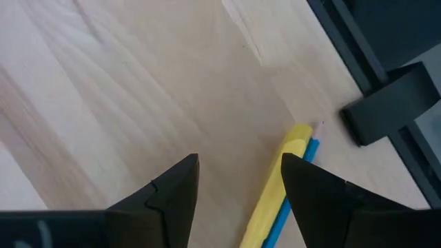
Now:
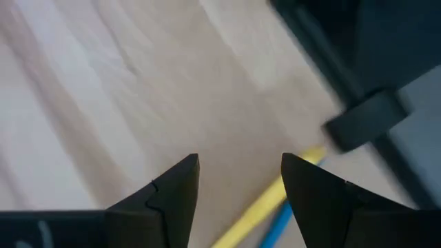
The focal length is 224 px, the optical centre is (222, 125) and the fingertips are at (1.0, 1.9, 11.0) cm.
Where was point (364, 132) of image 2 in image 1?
[384, 124]
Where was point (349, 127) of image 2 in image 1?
[368, 115]
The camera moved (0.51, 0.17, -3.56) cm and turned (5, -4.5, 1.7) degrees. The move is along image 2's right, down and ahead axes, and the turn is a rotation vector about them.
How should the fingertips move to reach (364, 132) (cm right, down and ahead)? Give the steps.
Match in image 1: (384, 124)
Lens distortion: small
With the camera's turn undone = (384, 124) rotated by (-5, 4.5, -1.7) degrees = (413, 139)
Disparity in x = 413 - 364 = 49 px
Pixels from centre = 413 - 222 = 191 px
Depth = (focal length * move right - pixels from centre * move ahead) / disparity = (224 * 0.51 - 191 * (-3.56)) / 49 = (114.24 - (-679.96)) / 49 = 794.2 / 49 = 16.2 cm
Right of the camera: about 10.5 cm
Down from the camera: about 0.5 cm
From the fingertips = (right, down, depth) - fingertips = (10.5, 0.5, 16.2) - (1.0, 1.9, 11.0) = (9.5, -1.4, 5.2) cm
Between the fingers? no
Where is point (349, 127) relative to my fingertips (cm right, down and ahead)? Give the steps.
Match in image 1: (368, 115)
Lens distortion: small
With the camera's turn undone = (368, 115) rotated by (-5, 4.5, -1.7) degrees = (394, 130)
Disparity in x = 394 - 349 = 45 px
Pixels from centre = 394 - 222 = 172 px
Depth = (focal length * move right - pixels from centre * move ahead) / disparity = (224 * 0.51 - 172 * (-3.56)) / 45 = (114.24 - (-612.32)) / 45 = 726.56 / 45 = 16.1 cm
Right of the camera: about 9.3 cm
Down from the camera: about 0.1 cm
From the fingertips = (right, down, depth) - fingertips = (9.3, 0.1, 16.1) - (1.0, 1.9, 11.0) = (8.3, -1.8, 5.1) cm
Between the fingers? no
